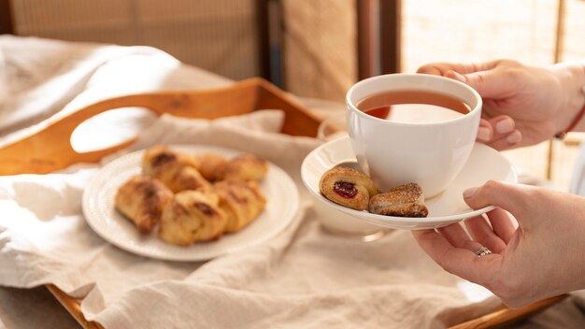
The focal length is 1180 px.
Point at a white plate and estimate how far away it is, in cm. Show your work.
Position in the image: (197, 251)
Opposite edges: (83, 210), (294, 212)
Size in the image = √((294 - 83)² + (212 - 210)²) = 211 px
Physical size ≈ 20.5 cm
Distance = focal length × physical size / size in the image = 1180 × 20.5 / 211 = 114.6 cm
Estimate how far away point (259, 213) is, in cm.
116.8
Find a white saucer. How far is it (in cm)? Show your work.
Position in the image: (435, 206)
Opposite edges: (303, 179), (516, 181)
Size in the image = √((516 - 303)² + (181 - 179)²) = 213 px
Physical size ≈ 16.0 cm
Distance = focal length × physical size / size in the image = 1180 × 16.0 / 213 = 88.6 cm
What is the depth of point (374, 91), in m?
0.879
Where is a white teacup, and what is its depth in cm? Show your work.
Position in the image: (413, 136)
Opposite edges: (348, 131), (476, 136)
Size in the image = √((476 - 348)² + (136 - 131)²) = 128 px
Physical size ≈ 9.1 cm
Distance = focal length × physical size / size in the image = 1180 × 9.1 / 128 = 83.9 cm
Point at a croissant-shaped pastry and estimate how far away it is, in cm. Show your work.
Position in the image: (192, 219)
Opposite edges: (159, 228), (221, 210)
Size in the image = √((221 - 159)² + (228 - 210)²) = 65 px
Physical size ≈ 6.1 cm
Distance = focal length × physical size / size in the image = 1180 × 6.1 / 65 = 110.7 cm
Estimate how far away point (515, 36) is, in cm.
146.0
